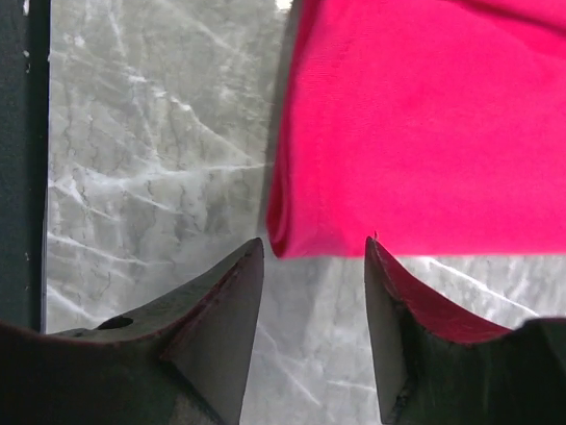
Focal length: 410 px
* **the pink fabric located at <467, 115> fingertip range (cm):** 8
